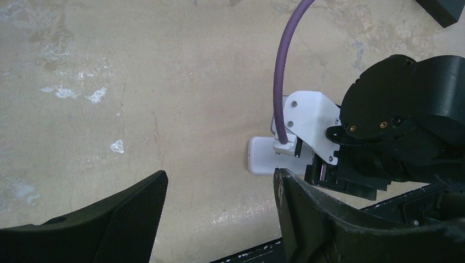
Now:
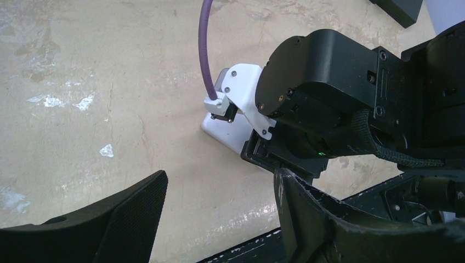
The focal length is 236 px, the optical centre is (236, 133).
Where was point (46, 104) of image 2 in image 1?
[59, 95]
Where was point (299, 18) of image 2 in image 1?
[327, 13]
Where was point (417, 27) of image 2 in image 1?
[457, 27]
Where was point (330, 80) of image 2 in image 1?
moved
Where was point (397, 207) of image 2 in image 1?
[416, 223]
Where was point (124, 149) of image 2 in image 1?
[135, 145]
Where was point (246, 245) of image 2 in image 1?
[254, 251]
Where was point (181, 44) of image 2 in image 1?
[200, 36]
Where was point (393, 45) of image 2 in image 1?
[429, 47]
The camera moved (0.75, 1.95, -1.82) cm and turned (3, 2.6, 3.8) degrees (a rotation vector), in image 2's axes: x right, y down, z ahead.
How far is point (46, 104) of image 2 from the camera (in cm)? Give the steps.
Same point in image 1: (59, 95)
Lens distortion: small
Corrected for the turn = (59, 95) rotated by (-3, -2.6, -3.8) degrees = (41, 119)
Parallax in y = 119 - 104 = 15 px
Pixels from centre = 119 - 133 = -14 px
Depth = (focal length · move down - pixels from centre · move ahead) / parallax = (236 · 1.95 - (-14) · (-1.82)) / 15 = (460.2 - 25.48) / 15 = 434.72 / 15 = 29.0 cm
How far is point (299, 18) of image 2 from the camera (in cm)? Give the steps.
Same point in image 1: (327, 13)
Lens distortion: small
Corrected for the turn = (327, 13) rotated by (-3, -2.6, -3.8) degrees = (305, 25)
Parallax in y = 25 - 18 = 7 px, too small to triangulate
Depth by eye ≈ 44.8 cm
